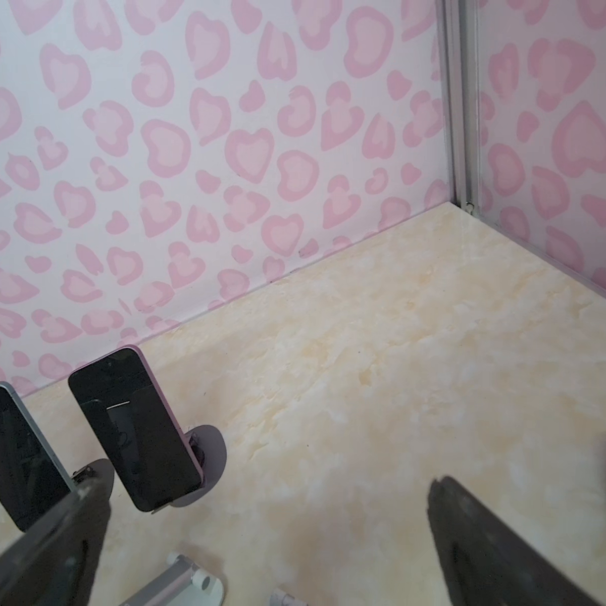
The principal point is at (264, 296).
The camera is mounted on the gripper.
**Express the location of the phone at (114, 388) relative to the camera as a 3D vector in centimeters, with the axes being x right, y down, z forward.**
[-13.6, 7.1, 30.5]

